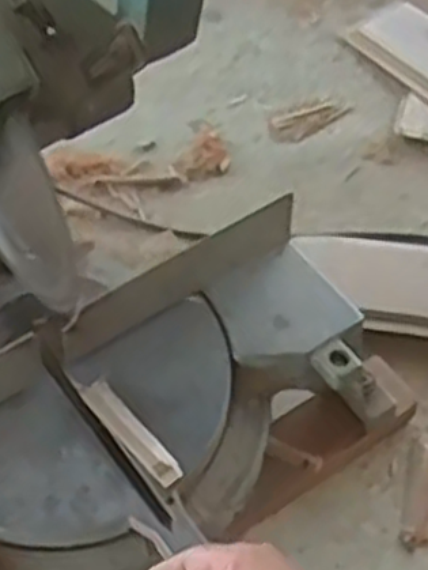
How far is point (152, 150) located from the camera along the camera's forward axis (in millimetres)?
1021

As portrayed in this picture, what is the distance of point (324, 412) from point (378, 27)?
0.54m

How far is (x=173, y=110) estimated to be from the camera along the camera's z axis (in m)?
1.06

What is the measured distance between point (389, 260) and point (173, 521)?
1.209 ft

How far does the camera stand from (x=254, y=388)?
2.441ft

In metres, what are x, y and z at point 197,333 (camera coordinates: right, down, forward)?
(-0.013, 0.038, 0.744)

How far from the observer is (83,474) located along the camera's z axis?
67.5 cm

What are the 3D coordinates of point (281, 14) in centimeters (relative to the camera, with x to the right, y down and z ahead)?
(7.9, -32.0, 117.4)

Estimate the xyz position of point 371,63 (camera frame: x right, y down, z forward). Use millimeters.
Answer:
(173, -243, 1094)

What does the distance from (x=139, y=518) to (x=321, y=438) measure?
18.6 centimetres

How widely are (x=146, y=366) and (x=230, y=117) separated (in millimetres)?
408

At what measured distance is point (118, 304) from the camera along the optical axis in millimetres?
724

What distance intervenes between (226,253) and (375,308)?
0.20 meters

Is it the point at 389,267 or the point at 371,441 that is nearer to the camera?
the point at 371,441

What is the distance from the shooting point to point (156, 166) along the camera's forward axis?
3.305ft

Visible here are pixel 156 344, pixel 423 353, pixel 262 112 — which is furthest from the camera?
pixel 262 112

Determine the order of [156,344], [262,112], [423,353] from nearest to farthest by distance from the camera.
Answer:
[156,344], [423,353], [262,112]

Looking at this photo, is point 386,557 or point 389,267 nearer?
point 386,557

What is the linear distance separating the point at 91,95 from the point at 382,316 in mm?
393

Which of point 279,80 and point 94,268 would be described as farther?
point 279,80

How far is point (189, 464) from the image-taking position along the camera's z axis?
69.0 centimetres

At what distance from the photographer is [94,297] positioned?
0.74m

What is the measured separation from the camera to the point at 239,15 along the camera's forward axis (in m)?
1.17
